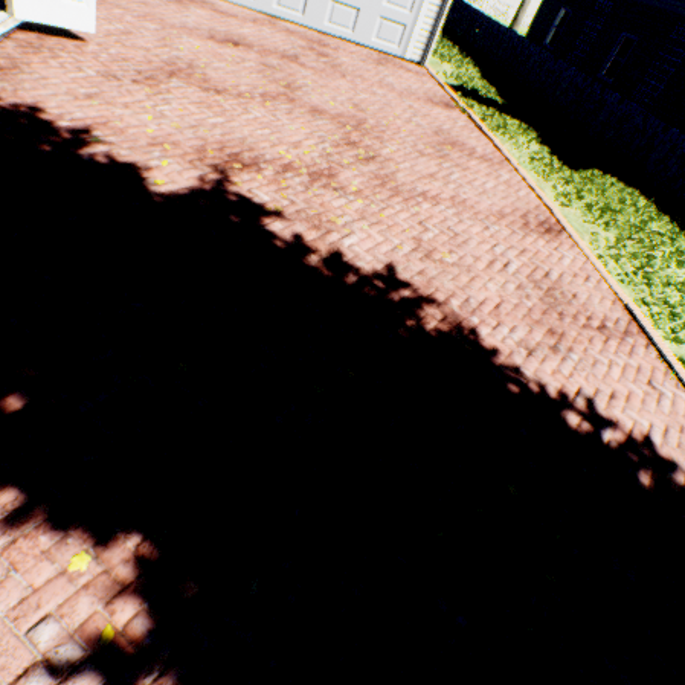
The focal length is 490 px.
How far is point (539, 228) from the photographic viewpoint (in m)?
8.34

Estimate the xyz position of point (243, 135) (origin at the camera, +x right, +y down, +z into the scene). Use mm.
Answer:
(-1515, -3205, 7330)

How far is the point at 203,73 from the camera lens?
8.57 m

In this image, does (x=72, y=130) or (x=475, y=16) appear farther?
(x=475, y=16)

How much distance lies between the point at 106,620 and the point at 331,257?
4151mm

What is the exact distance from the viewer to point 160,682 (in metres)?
2.86

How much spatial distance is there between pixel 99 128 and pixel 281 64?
5685 millimetres

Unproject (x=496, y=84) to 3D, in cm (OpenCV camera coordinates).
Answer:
(501, -842, 1542)

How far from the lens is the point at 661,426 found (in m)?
5.72

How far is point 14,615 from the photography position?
2836mm

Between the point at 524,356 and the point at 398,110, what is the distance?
23.8ft

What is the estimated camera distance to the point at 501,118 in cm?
1261

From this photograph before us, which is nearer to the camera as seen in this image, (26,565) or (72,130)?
(26,565)

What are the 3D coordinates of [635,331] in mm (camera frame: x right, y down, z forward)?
(4186, -179, 6960)

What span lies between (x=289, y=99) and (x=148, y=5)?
15.8 ft

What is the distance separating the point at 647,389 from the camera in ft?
20.1

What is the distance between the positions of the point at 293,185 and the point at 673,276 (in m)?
6.83

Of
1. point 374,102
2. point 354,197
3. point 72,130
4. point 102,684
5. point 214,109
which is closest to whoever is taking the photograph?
point 102,684

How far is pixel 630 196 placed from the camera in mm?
10872

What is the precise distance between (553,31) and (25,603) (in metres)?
27.1

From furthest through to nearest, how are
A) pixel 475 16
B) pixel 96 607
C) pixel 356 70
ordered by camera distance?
pixel 475 16, pixel 356 70, pixel 96 607

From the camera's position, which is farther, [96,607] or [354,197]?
[354,197]

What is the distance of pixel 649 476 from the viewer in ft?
16.8
